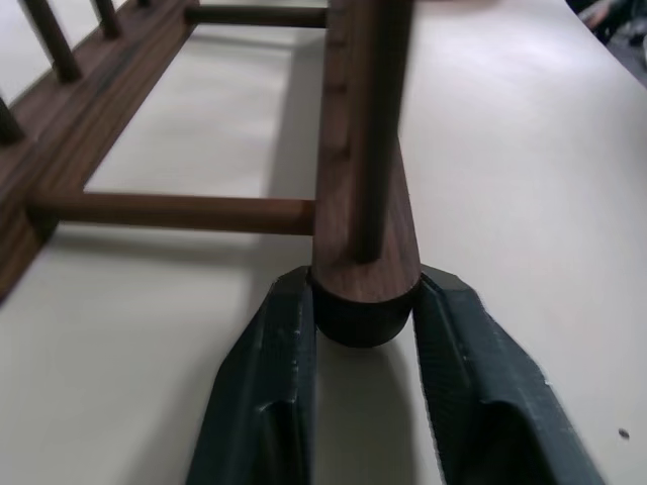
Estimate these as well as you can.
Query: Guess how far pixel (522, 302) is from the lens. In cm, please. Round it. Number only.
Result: 11
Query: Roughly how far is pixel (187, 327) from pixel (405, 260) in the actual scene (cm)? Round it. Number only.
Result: 6
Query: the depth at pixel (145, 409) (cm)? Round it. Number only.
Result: 9
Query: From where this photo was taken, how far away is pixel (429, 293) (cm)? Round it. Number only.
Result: 8
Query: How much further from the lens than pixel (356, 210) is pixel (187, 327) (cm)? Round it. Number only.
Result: 2
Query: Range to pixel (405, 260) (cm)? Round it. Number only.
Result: 9
